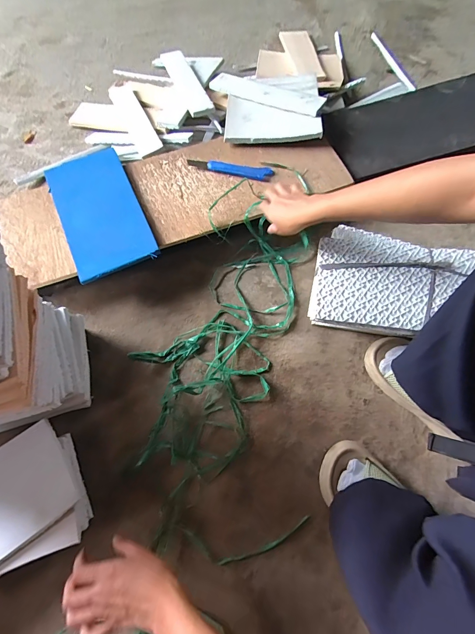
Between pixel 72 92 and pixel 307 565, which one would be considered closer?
pixel 307 565

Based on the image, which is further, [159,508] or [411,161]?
[411,161]

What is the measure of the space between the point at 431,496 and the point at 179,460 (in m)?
0.412

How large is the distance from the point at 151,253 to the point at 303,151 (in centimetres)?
38.8

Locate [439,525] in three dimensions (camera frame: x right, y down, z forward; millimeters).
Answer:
(184, 189, 284)

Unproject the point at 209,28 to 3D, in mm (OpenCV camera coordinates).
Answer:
(-83, -854, 943)

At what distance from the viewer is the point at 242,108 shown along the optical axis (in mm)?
732

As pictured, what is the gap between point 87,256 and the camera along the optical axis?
0.596 m

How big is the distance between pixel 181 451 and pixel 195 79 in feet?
2.750

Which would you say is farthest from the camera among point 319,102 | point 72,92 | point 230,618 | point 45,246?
point 72,92

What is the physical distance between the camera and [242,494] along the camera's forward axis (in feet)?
1.675

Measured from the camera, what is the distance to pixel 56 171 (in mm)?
662

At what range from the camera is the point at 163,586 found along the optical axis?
358mm

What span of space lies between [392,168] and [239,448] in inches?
26.29

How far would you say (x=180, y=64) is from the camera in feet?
2.672

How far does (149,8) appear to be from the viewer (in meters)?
1.055

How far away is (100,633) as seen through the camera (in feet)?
1.194

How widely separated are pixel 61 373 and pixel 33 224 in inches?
13.31

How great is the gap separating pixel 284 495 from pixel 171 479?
0.600 ft

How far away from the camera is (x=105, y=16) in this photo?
3.166 feet

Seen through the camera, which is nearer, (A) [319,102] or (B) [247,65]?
(A) [319,102]

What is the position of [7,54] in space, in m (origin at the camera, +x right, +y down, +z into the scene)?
(-0.659, -0.753, 0.932)

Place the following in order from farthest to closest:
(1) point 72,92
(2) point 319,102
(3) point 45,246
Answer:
(1) point 72,92
(2) point 319,102
(3) point 45,246
